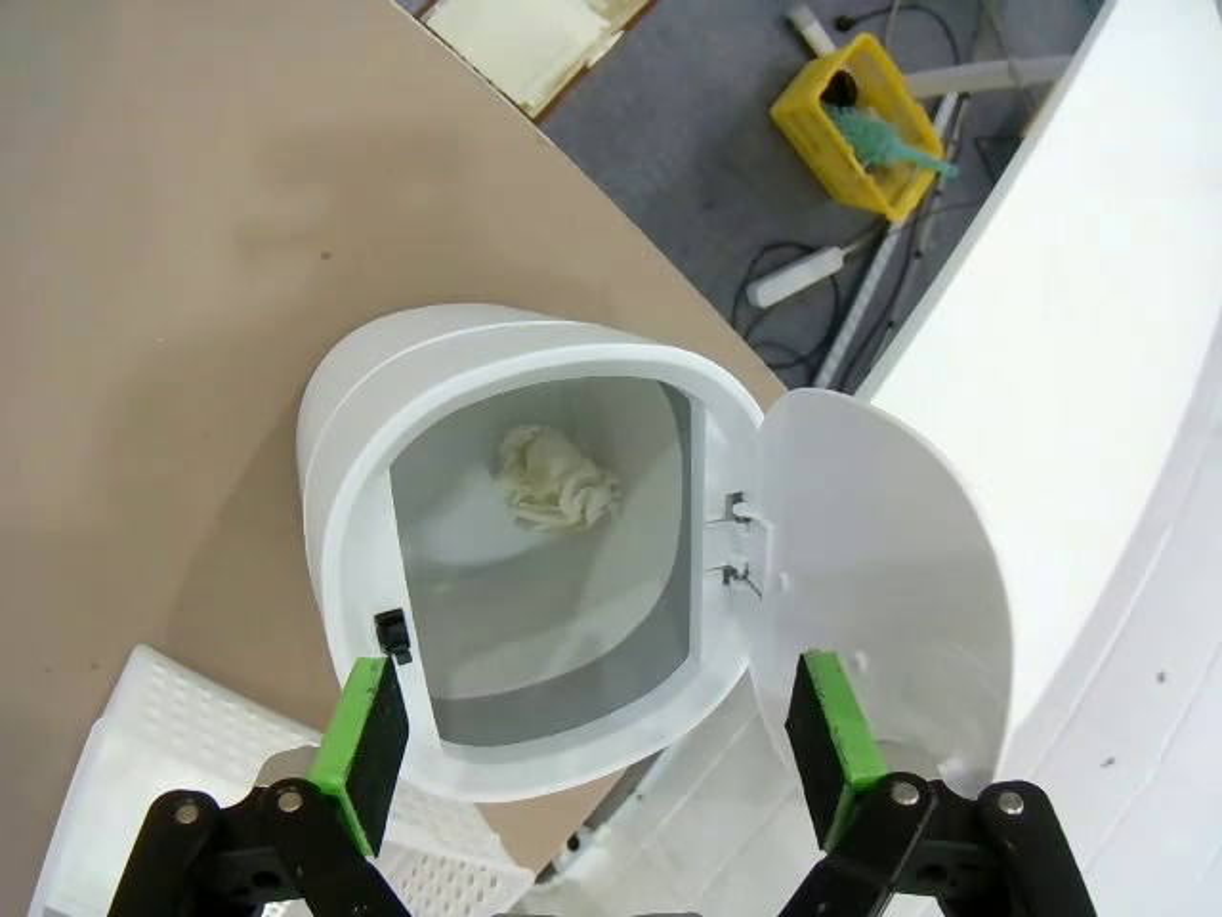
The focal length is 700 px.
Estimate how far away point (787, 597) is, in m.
0.184
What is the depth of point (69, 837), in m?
0.245
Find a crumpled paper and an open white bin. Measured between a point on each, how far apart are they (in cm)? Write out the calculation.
Crumpled paper: pixel (556, 478), depth: about 28.6 cm
Open white bin: pixel (344, 478), depth: about 14.7 cm
Difference across the image: about 3.7 cm
Depth difference = 28.6 - 14.7 = 13.9 cm
Straight-line distance = sqrt(difference across the image^2 + depth difference^2) = sqrt(3.7^2 + 13.9^2) = 14.4 cm
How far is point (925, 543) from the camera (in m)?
0.122
